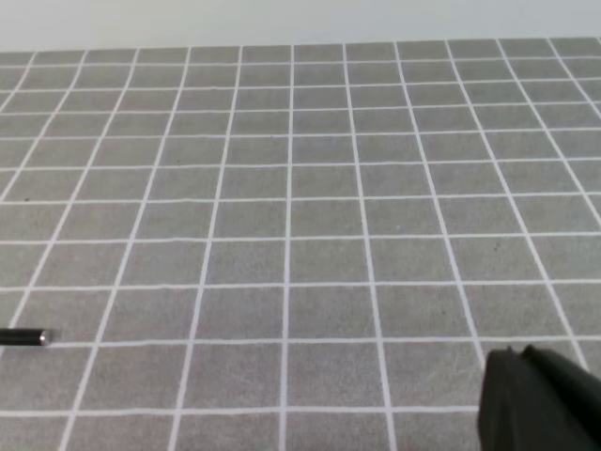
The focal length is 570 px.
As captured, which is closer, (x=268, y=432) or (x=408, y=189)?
(x=268, y=432)

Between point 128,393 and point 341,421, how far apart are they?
100mm

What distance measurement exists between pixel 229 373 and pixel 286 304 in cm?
5.1

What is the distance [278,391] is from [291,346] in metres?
0.026

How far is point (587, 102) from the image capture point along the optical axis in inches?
17.79

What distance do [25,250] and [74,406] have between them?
0.380 ft

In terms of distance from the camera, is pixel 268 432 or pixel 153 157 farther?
pixel 153 157

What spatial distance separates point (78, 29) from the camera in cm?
53.6

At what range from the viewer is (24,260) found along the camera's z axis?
33.2 centimetres

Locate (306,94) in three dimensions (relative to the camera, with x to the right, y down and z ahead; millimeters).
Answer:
(13, -124, 481)

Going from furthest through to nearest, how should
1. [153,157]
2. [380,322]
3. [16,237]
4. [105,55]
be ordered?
1. [105,55]
2. [153,157]
3. [16,237]
4. [380,322]

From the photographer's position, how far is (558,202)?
367 millimetres

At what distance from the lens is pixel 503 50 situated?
0.522 metres

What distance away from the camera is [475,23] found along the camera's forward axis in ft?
1.744

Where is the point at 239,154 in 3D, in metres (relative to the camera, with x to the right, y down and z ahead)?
(-0.037, -0.064, 0.415)

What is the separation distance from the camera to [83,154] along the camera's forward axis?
41.3 centimetres

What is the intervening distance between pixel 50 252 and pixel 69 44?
0.293m

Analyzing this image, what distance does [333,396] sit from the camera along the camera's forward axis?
26.7 cm

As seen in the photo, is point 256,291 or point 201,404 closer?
point 201,404

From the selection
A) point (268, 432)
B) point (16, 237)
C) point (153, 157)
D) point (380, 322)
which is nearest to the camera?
point (268, 432)

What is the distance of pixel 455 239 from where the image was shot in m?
0.342

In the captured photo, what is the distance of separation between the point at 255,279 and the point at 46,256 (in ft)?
0.403

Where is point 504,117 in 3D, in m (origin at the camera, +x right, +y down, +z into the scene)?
(0.165, -0.096, 0.444)
